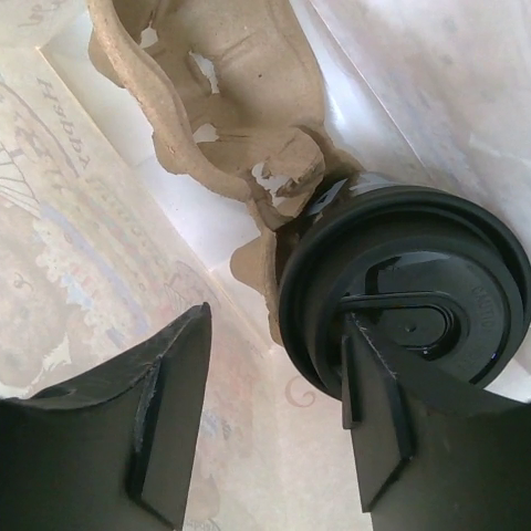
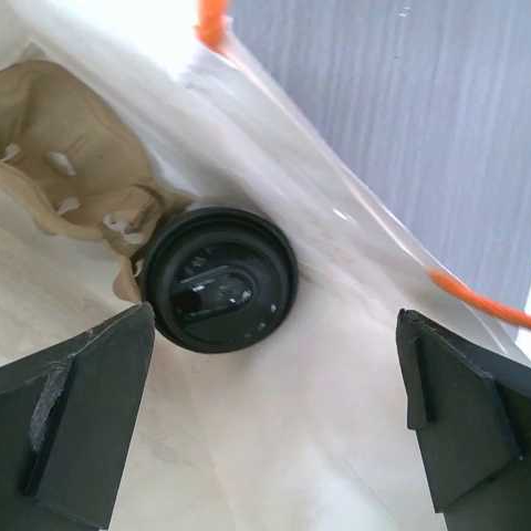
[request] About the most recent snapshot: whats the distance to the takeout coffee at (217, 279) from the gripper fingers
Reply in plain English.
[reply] About 9.5 centimeters straight-line.
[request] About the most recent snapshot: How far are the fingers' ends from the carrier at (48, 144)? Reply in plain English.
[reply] Approximately 22.2 centimeters.
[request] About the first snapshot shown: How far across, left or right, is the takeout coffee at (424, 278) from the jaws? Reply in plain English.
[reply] 4.9 centimeters to the right.
